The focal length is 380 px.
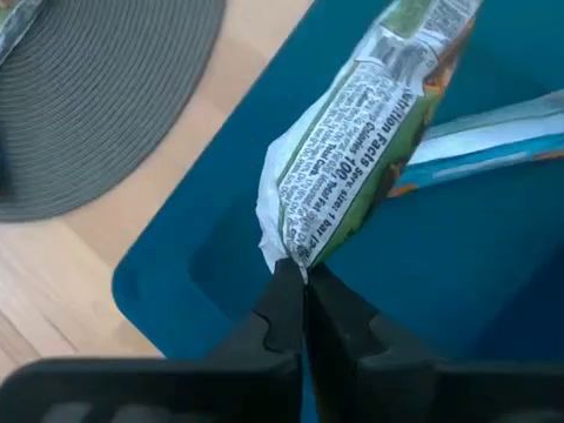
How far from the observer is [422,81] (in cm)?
10.0

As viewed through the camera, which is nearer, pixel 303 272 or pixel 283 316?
pixel 283 316

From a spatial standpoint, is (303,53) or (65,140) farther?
(65,140)

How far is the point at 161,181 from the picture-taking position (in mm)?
283

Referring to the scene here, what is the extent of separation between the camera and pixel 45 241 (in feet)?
1.02

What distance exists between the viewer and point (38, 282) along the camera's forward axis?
0.31 metres

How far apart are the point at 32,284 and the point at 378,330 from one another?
0.35 m

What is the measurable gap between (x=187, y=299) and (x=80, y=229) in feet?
0.37

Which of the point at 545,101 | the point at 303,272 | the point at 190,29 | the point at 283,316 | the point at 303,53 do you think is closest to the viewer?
the point at 283,316

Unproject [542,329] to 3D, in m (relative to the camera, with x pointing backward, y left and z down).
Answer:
(-0.216, -0.147, 0.067)

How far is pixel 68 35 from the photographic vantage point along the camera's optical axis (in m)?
0.30

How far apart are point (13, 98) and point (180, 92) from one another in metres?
0.16

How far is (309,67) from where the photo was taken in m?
0.25

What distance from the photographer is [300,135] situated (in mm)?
105

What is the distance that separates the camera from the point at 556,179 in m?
0.21

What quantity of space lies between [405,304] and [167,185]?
187mm

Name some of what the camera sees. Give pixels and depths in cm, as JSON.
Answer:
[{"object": "slim pale-blue bar", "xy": [498, 140], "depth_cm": 19.7}, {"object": "green-and-white granola bar", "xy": [364, 129], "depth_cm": 9.9}]

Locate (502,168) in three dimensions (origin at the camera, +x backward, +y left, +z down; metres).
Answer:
(-0.221, -0.127, -0.025)
